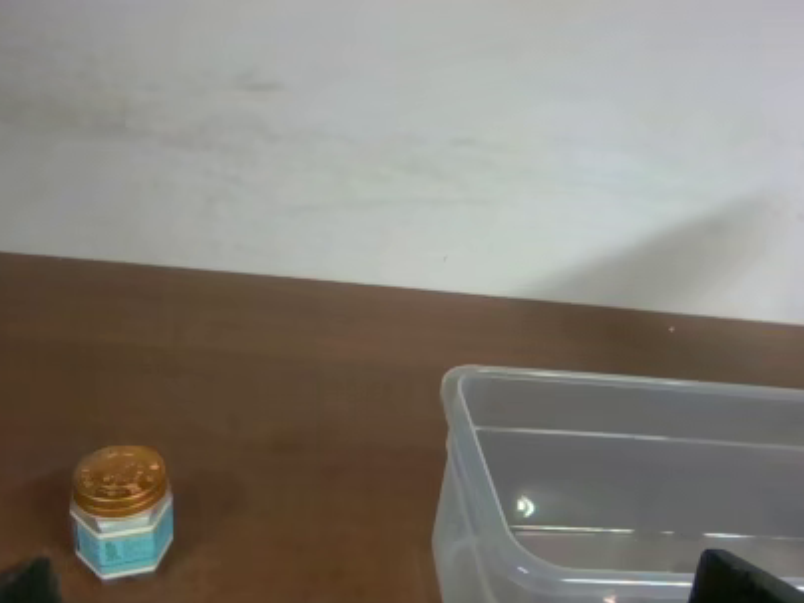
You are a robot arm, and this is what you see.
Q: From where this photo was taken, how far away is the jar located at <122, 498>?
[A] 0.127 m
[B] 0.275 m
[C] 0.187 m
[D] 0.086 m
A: [B] 0.275 m
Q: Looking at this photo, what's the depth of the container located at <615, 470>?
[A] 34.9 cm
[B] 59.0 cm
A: [A] 34.9 cm
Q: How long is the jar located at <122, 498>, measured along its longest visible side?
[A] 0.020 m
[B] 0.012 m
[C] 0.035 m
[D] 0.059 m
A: [D] 0.059 m
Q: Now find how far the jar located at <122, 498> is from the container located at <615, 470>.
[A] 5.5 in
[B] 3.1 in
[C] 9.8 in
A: [C] 9.8 in
